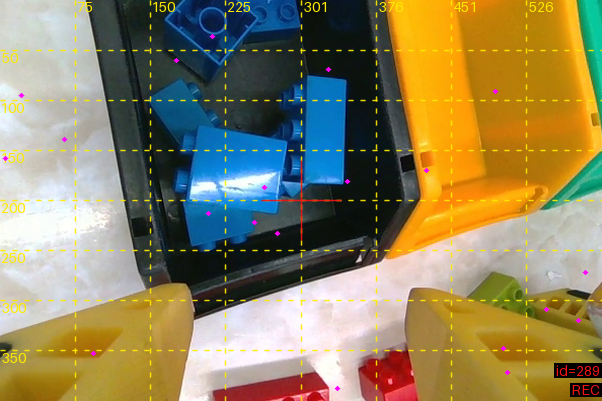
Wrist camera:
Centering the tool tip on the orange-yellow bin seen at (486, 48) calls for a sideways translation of 125 mm right.
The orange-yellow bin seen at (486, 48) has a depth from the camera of 265 mm.
